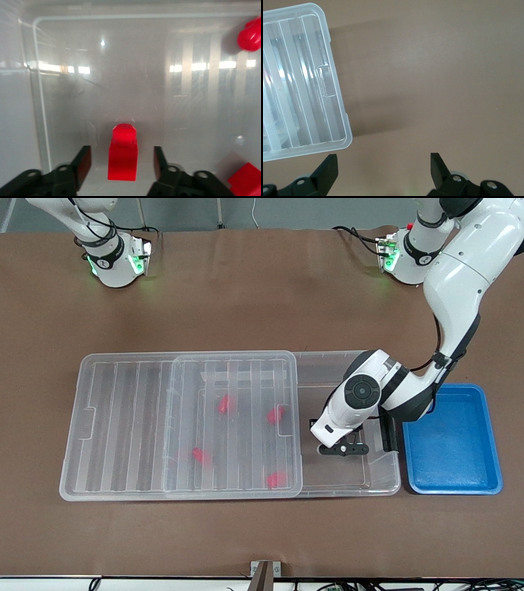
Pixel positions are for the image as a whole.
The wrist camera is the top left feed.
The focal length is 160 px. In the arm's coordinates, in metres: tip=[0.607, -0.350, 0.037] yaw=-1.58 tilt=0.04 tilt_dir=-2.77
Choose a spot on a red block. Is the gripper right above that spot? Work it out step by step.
Red block: pixel (122, 157)
Where the gripper would land: (121, 159)
Gap right in the picture ≈ 0.001 m
Gap up in the picture ≈ 0.006 m
Picture right, in the arm's axes = (cos(yaw), sin(yaw)) = (cos(-1.58), sin(-1.58)) = (-0.009, -1.000)
Picture up, in the arm's axes = (-sin(yaw), cos(yaw)) = (1.000, -0.009)
Move = gap right × picture right + gap up × picture up = 0.001 × (-0.009, -1.000) + 0.006 × (1.000, -0.009) = (0.006, -0.001) m
New position = tip + move = (0.607, -0.350) + (0.006, -0.001) = (0.613, -0.351) m
Length of the move = √(0.006² + (-0.001)²) = 0.006 m
Lined up (within 0.02 m)? 0.006 < 0.02, so yes
